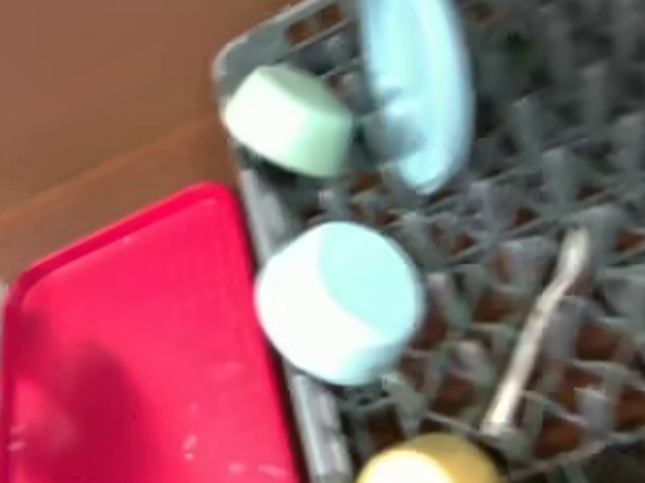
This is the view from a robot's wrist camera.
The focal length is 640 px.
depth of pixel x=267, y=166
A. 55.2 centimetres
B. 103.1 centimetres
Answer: A
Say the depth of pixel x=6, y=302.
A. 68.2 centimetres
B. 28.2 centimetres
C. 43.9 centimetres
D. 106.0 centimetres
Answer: A
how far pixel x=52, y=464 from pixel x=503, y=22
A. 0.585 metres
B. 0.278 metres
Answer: A
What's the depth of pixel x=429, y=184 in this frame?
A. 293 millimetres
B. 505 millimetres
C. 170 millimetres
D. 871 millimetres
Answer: B
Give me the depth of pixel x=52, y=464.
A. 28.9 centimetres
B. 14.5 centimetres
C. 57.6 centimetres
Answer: C
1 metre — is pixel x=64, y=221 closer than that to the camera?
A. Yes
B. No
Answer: A
